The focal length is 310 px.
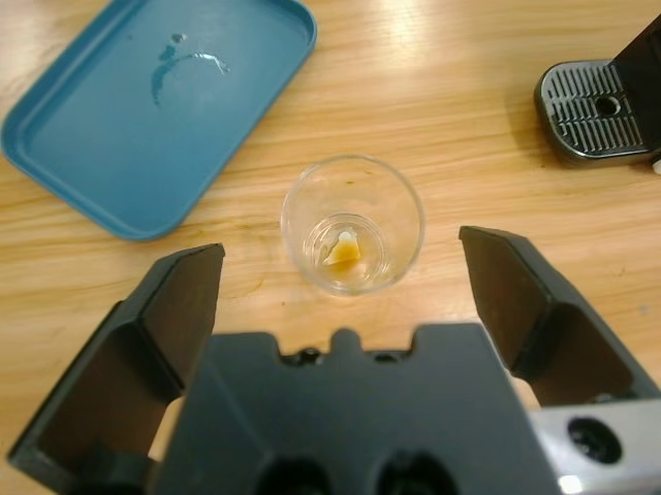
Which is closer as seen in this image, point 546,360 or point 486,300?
point 546,360

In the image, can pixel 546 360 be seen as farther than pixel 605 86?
No

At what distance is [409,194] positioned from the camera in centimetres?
24.3

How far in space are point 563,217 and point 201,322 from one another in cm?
27.2

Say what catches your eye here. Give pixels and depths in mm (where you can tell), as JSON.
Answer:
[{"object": "clear glass", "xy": [351, 223]}, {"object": "blue tray", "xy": [156, 103], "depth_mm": 250}]

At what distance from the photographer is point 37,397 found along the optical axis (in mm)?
211

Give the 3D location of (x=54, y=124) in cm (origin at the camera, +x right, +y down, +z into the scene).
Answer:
(-23.2, -11.8, 24.5)

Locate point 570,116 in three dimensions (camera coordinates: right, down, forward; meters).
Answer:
(0.178, -0.116, 0.231)

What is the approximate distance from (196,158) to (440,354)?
25.0cm

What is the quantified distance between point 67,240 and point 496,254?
11.29 inches

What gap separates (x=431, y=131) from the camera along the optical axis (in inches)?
9.93

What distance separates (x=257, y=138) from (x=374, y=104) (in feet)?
0.329

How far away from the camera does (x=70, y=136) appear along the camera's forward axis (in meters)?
0.244

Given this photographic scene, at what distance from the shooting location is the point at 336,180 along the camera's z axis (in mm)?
243

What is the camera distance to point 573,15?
0.276m

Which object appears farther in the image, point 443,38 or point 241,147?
point 443,38

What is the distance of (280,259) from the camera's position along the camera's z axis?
231 millimetres

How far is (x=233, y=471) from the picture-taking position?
4.0 centimetres
